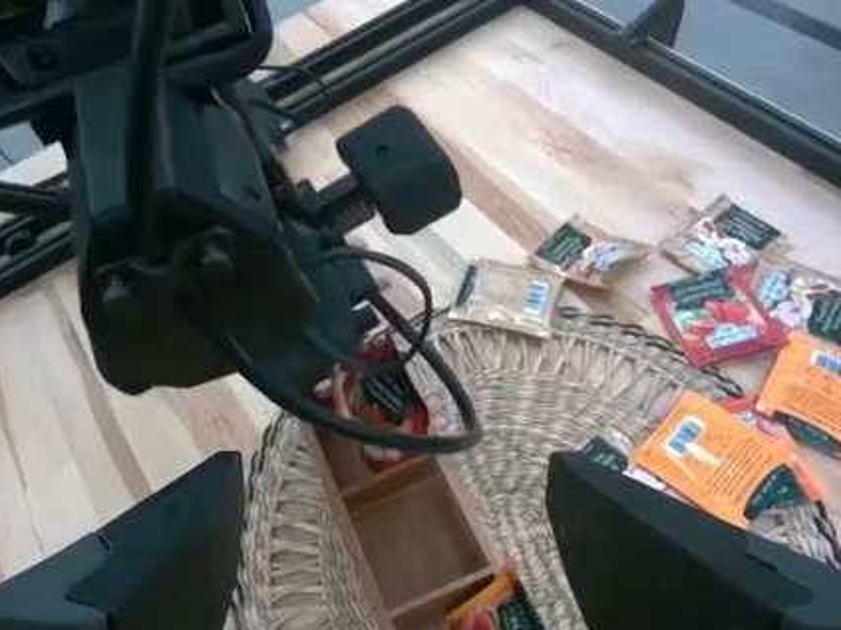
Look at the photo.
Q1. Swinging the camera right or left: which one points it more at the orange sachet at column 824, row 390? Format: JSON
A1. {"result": "right"}

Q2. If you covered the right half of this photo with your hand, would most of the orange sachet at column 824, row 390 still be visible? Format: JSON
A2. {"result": "no"}

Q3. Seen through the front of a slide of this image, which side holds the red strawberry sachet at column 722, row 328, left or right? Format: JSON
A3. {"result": "right"}

